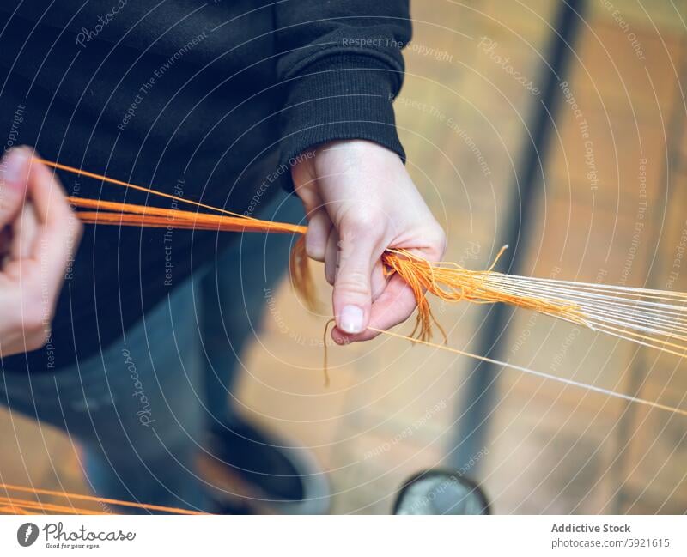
check: width of the dark shoe at (261, 473) < 2 inches?
a. Yes
b. No
Answer: b
Depth-wise, which is further back, the dark shoe at (261, 473) or the sleeve cuff?
a. the sleeve cuff
b. the dark shoe
Answer: b
